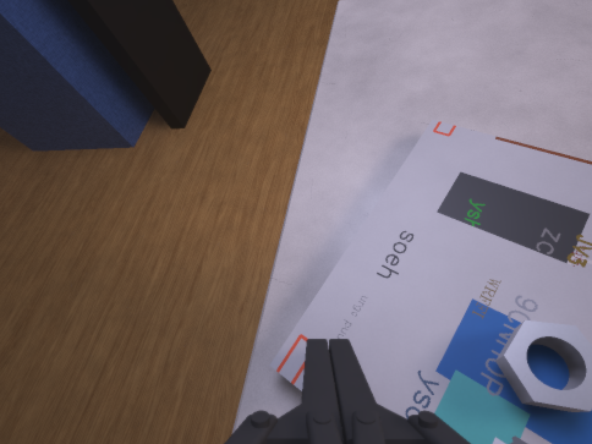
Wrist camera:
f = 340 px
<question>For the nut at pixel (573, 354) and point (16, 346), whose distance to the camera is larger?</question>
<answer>point (16, 346)</answer>
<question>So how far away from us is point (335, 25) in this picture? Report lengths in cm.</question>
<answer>27.9</answer>
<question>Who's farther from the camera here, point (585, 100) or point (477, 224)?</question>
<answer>point (585, 100)</answer>
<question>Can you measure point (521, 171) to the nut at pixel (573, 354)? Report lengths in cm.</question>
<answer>8.4</answer>
